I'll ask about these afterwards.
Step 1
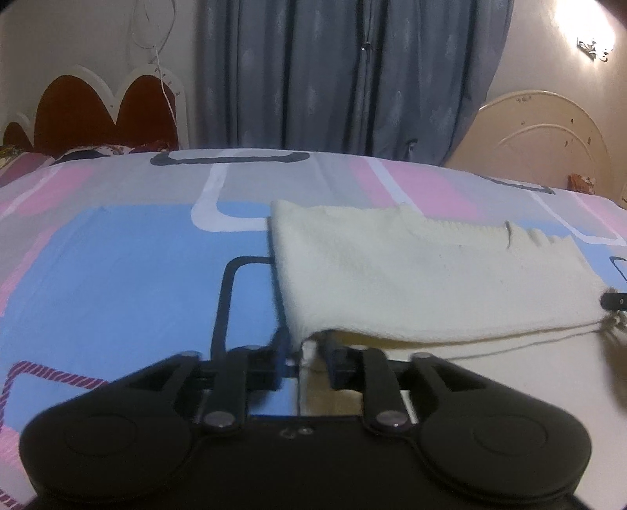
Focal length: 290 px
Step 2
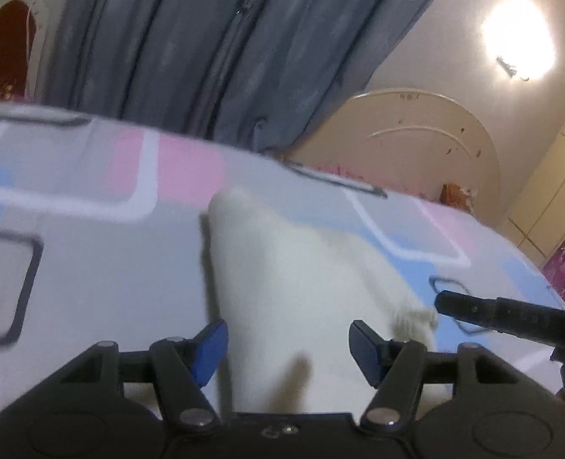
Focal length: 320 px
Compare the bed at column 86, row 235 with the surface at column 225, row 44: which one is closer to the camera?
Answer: The bed at column 86, row 235.
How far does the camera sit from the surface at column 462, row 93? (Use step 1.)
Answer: 1010mm.
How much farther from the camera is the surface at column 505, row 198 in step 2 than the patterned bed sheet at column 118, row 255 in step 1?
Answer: 1910mm.
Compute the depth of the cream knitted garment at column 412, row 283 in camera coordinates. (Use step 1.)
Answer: 209mm.
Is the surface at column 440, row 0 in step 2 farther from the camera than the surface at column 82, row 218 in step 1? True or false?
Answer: True.
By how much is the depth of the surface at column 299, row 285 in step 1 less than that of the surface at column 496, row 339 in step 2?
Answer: 190mm.
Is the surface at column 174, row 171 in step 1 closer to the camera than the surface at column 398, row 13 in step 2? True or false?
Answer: True.
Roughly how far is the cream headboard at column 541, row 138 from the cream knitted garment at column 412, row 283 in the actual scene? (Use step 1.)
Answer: 1740mm.
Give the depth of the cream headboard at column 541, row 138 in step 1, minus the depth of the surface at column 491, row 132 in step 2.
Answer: -551mm.
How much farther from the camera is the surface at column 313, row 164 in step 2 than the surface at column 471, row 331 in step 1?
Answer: 1334mm.
